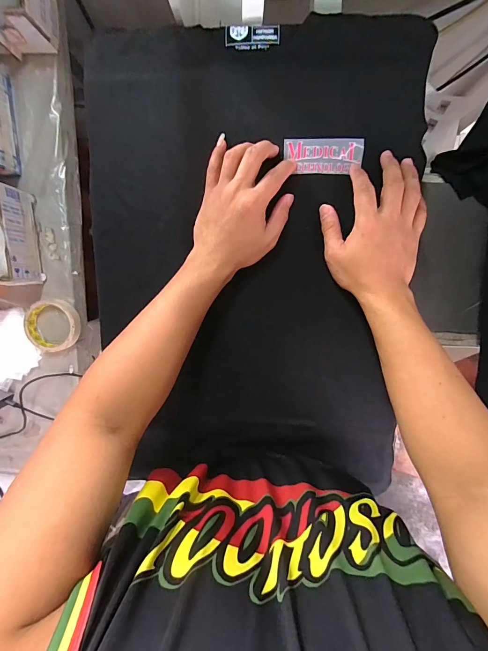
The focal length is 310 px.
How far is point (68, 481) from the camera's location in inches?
9.43

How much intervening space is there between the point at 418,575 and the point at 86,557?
0.763ft

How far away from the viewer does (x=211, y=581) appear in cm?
19.6

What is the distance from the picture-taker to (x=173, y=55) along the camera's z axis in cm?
37.2

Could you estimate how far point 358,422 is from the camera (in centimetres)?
41.2

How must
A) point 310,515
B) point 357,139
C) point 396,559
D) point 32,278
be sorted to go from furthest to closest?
point 32,278 > point 357,139 > point 310,515 > point 396,559

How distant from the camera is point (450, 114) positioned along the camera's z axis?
2.640 feet

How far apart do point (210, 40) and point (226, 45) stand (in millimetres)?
20

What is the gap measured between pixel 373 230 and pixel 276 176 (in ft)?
0.41

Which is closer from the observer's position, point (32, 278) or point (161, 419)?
point (161, 419)

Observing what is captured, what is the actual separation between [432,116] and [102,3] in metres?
0.82

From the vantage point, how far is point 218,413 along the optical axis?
416 mm

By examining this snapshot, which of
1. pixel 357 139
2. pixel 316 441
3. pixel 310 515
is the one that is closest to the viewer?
pixel 310 515

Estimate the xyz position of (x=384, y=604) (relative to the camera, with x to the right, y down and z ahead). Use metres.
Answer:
(0.087, 0.174, 0.190)

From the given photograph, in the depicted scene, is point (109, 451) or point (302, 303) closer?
point (109, 451)

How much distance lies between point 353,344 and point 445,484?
0.18 m

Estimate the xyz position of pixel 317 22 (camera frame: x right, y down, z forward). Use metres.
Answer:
(0.087, -0.357, 0.361)

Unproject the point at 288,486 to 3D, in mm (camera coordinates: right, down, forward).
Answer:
(47, 172, 327)

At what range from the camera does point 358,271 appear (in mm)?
342

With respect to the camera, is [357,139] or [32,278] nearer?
[357,139]

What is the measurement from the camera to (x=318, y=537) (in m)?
0.25

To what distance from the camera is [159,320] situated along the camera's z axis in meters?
0.33

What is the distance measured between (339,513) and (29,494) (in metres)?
0.26
